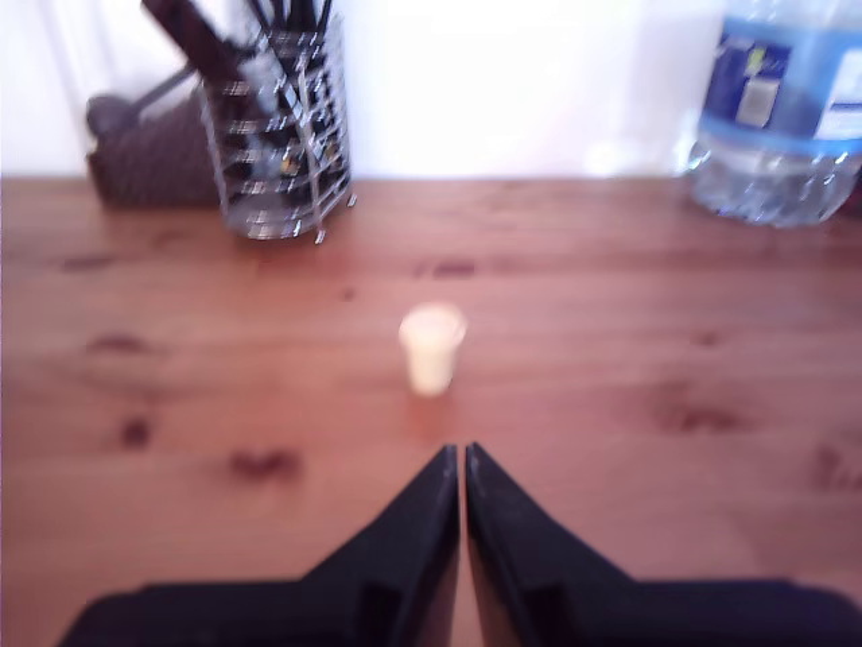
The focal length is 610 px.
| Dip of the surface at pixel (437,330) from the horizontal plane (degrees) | 6 |
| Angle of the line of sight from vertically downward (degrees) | 58 |
